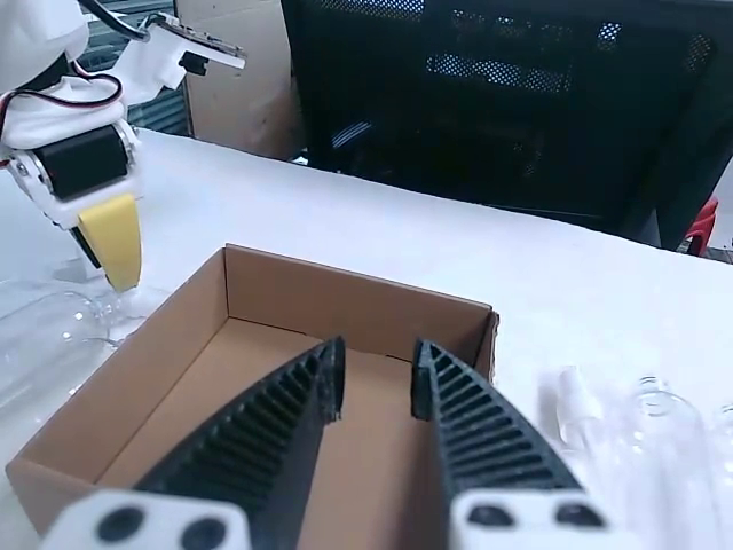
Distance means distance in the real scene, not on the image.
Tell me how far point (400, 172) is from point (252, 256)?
443 mm

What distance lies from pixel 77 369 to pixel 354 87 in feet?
1.61

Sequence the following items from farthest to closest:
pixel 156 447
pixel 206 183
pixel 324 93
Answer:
pixel 324 93
pixel 206 183
pixel 156 447

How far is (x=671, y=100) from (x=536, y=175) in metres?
0.17

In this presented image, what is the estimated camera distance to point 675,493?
0.28 m

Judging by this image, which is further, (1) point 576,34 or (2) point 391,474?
(1) point 576,34

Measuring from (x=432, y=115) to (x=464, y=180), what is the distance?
0.327 feet

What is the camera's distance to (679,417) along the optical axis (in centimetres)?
32.1

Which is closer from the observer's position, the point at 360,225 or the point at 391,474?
the point at 391,474

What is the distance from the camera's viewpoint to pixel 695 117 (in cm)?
57.6

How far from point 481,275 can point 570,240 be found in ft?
0.42

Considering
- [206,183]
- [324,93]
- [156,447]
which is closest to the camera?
[156,447]

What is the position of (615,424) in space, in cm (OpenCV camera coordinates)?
(14.4, 9.0, 31.4)

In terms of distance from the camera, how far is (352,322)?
12.68 inches

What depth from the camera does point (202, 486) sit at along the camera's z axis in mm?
82

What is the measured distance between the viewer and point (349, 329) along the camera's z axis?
1.066 ft

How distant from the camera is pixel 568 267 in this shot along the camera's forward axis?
0.46 meters

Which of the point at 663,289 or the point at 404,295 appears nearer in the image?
the point at 404,295

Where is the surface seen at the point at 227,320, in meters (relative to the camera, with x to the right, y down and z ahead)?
(-0.094, 0.028, 0.325)

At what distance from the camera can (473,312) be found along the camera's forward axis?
0.990ft

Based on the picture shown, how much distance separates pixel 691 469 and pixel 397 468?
0.546 feet

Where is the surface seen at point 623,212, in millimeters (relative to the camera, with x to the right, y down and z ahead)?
(321, -82, 676)

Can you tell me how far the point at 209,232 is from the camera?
1.395ft
